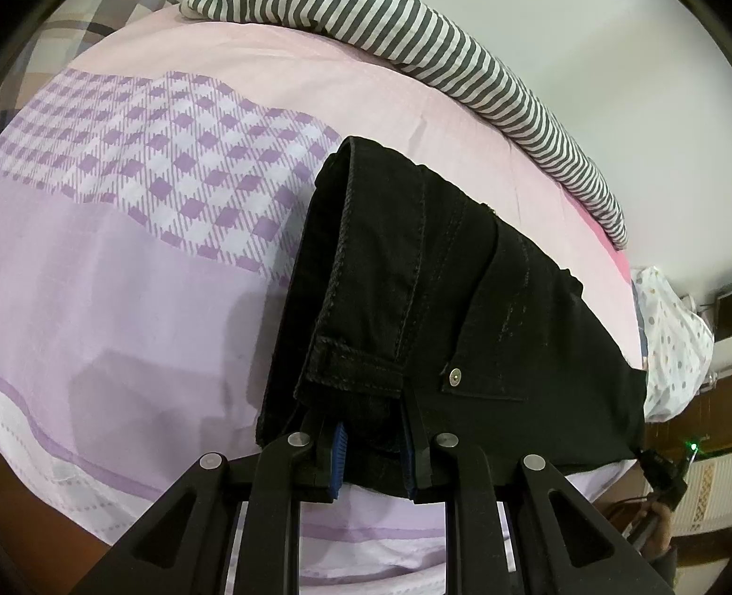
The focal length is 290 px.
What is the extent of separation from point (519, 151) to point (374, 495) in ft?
1.652

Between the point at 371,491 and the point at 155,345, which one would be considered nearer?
the point at 155,345

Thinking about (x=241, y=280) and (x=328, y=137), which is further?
(x=328, y=137)

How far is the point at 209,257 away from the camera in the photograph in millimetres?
146

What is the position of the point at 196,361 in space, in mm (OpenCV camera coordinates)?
(-86, 32, 129)

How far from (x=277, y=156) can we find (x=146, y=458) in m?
0.203

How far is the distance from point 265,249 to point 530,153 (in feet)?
1.538

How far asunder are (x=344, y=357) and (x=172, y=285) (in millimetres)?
109

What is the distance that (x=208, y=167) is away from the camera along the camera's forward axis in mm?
158

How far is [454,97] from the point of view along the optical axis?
33.3cm

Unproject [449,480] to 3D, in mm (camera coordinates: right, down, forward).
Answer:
(21, 47, 63)

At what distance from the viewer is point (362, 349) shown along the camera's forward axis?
9.3 centimetres

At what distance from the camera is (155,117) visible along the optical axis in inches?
5.71

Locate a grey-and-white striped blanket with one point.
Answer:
[463, 60]

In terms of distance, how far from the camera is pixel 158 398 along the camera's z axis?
0.113 meters

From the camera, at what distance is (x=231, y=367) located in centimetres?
13.6

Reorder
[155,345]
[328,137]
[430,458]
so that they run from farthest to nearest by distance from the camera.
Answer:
[328,137] → [155,345] → [430,458]

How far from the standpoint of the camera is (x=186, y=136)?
0.154 meters
